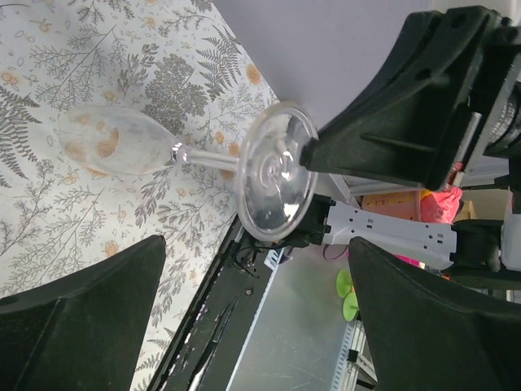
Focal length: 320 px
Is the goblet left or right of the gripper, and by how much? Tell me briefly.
It's 0.2 inches right.
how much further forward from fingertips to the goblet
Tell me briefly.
Roughly 1.0 inches.
